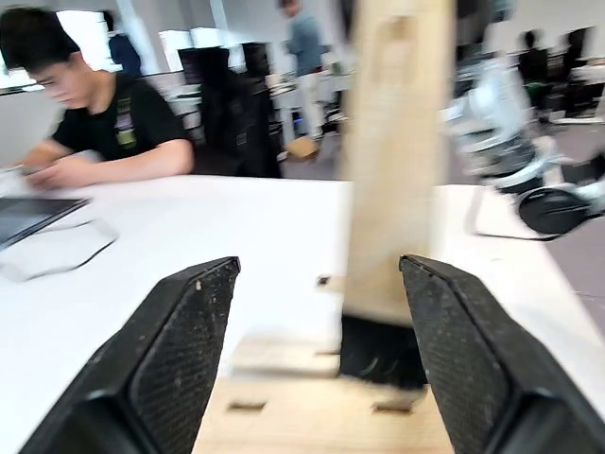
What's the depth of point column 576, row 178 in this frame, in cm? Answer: Close to 27.6 centimetres.
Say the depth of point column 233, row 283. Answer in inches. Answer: Somewhere near 3.8 inches.
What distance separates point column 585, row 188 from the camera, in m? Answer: It's 0.272 metres away.
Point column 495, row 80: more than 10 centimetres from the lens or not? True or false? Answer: True
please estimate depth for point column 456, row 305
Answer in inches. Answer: The depth is 2.5 inches.
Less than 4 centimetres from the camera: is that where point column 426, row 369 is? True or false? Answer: False
